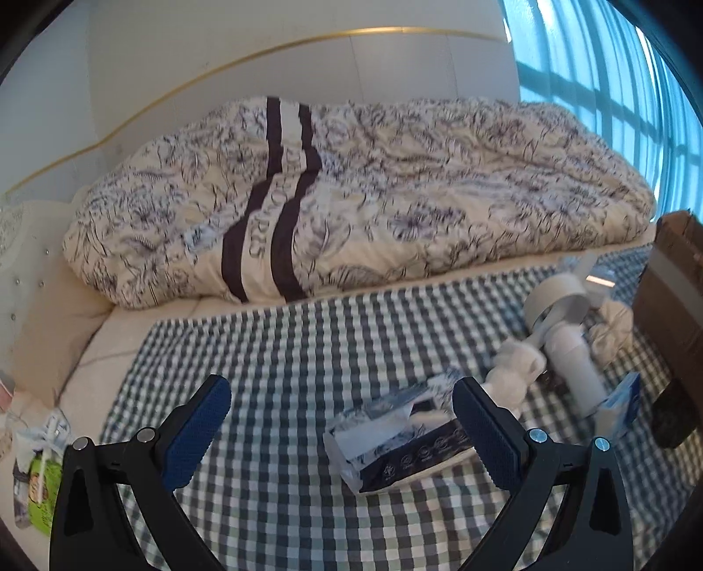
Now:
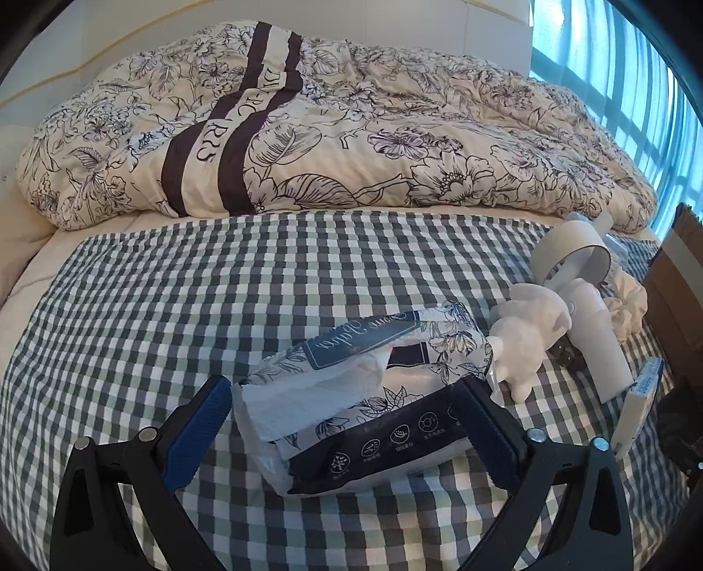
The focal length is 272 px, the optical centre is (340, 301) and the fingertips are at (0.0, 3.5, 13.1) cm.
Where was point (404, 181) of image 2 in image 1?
[420, 261]
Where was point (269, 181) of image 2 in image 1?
[315, 274]
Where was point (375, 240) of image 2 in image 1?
[403, 315]
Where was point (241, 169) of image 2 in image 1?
[290, 264]
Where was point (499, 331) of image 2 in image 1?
[491, 378]
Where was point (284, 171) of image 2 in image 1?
[326, 265]
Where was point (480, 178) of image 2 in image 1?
[482, 243]
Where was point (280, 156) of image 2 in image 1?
[320, 252]
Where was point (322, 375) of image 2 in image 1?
[375, 423]
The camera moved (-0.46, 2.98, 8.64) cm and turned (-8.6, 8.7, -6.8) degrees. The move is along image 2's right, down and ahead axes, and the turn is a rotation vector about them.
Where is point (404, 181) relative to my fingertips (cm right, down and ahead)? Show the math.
In image 1: (420, 261)
Lens distortion: too large to triangulate
Estimated depth ~ 26.3 cm
Right of the camera ~ 6.8 cm
Down from the camera ~ -12.8 cm
Offset = (right, down, depth) - fingertips = (6.8, -12.8, 26.3) - (0.0, 3.5, 13.1) = (6.8, -16.3, 13.2) cm
Between the fingers? no
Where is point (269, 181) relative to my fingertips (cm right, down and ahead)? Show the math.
In image 1: (315, 274)
Lens distortion: too large to triangulate
Estimated depth ~ 26.5 cm
Right of the camera ~ -7.7 cm
Down from the camera ~ -12.9 cm
Offset = (right, down, depth) - fingertips = (-7.7, -12.9, 26.5) - (0.0, 3.5, 13.1) = (-7.7, -16.4, 13.4) cm
Between the fingers? no
